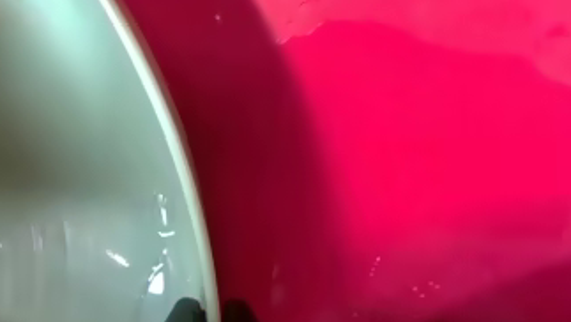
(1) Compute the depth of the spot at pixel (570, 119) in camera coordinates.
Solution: ~8.4 cm.
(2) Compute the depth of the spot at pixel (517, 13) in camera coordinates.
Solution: ~8.0 cm.
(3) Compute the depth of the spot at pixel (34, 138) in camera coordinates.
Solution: ~9.7 cm.
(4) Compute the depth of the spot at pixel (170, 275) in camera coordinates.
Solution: ~10.0 cm.
